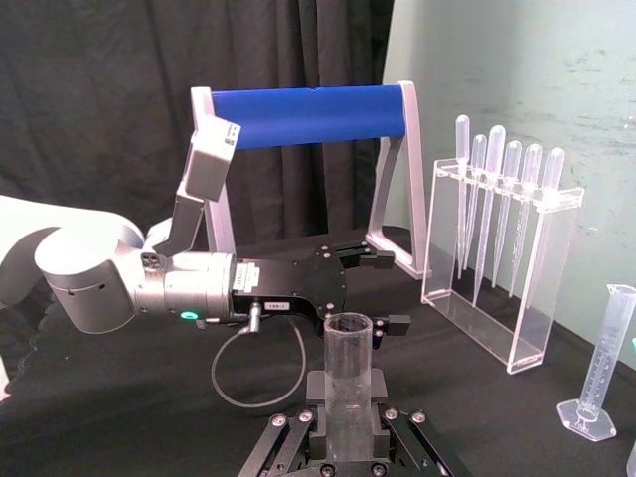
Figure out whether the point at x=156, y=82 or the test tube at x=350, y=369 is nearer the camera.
test tube at x=350, y=369

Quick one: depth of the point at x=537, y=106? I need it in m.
0.788

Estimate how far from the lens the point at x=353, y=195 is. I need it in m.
0.924

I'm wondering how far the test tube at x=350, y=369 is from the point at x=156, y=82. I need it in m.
1.094

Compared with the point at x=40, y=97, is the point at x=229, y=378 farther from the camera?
No.

